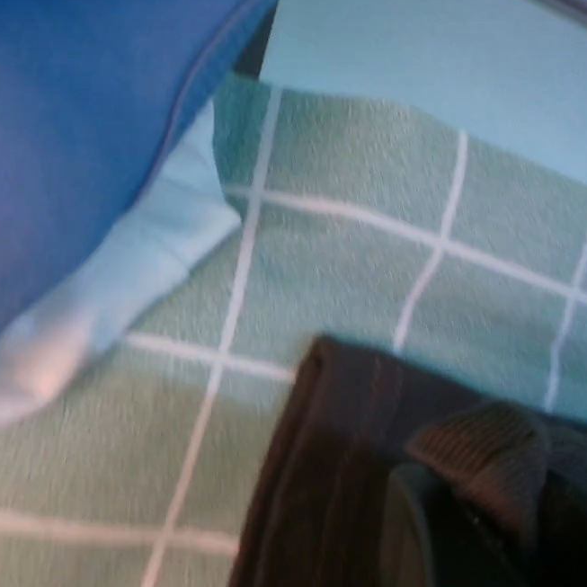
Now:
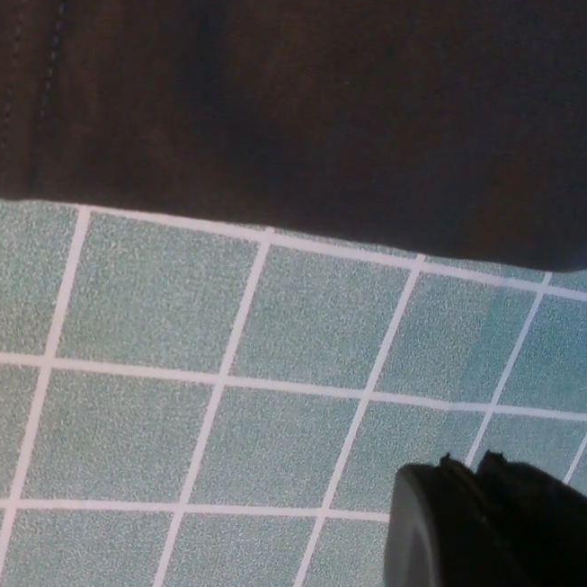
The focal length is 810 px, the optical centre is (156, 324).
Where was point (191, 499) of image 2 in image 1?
out of view
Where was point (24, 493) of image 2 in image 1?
out of view
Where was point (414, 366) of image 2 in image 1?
out of view
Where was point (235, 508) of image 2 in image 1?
out of view
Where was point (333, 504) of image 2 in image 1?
out of view
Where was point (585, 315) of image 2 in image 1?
out of view
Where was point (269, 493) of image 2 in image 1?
out of view
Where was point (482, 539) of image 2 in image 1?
on the gripper
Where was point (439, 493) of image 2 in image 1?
on the gripper
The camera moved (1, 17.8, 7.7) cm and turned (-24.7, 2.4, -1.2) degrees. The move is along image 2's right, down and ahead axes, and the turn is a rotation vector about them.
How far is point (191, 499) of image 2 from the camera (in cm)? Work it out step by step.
In image 1: out of view, so can't triangulate
Depth ~ 22.5 cm
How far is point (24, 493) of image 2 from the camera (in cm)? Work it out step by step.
In image 1: out of view, so can't triangulate
Depth ~ 20.6 cm
